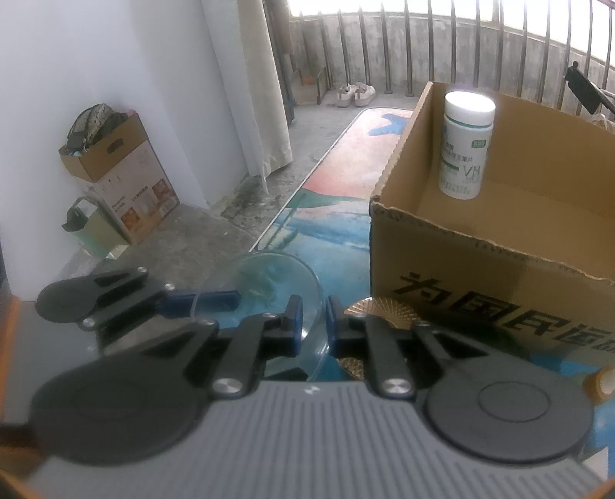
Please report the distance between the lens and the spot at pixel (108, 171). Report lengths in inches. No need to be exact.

About 35 inches.

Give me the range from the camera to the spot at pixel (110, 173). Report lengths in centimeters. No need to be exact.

About 91 centimeters.

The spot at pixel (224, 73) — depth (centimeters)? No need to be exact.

About 88 centimeters.

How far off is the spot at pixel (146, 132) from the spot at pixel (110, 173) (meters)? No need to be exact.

About 0.22 meters.

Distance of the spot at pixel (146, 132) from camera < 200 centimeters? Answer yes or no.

Yes.

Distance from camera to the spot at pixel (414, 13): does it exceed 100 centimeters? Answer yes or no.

Yes.

